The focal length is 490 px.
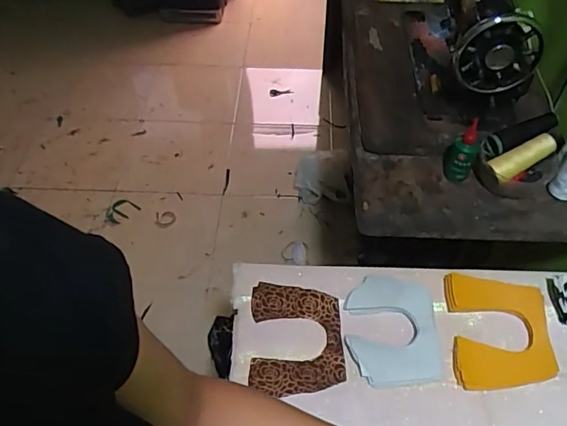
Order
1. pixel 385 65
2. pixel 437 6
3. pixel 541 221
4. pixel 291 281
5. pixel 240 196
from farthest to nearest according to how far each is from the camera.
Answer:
pixel 240 196, pixel 437 6, pixel 385 65, pixel 541 221, pixel 291 281

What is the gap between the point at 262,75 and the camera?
2429mm

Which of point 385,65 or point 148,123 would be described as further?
point 148,123

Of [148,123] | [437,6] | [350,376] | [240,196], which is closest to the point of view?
[350,376]

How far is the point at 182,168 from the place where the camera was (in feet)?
6.589

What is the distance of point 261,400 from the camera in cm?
39.7

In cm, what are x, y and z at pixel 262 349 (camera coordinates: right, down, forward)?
(-2.8, 18.2, 65.8)

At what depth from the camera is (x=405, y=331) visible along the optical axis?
2.173 ft

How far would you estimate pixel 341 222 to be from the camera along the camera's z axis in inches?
70.99

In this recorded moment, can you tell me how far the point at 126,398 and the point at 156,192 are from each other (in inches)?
67.23

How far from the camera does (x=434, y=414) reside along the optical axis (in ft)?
1.976

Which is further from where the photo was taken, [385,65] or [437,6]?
[437,6]

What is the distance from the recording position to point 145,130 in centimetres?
218.1

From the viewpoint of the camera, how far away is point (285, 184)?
1891mm

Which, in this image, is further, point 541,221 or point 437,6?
point 437,6

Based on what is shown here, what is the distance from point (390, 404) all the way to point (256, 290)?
0.233 m

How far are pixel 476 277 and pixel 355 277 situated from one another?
0.574ft

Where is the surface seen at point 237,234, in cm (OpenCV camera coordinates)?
(-16.5, 7.8, 178.7)

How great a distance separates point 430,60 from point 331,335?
2.316ft

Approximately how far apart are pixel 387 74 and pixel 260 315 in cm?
61.3

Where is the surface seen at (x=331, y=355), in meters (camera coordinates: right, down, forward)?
(0.063, 0.189, 0.655)

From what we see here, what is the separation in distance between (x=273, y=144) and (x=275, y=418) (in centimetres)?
190.8

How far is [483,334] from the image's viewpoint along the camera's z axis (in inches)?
26.20
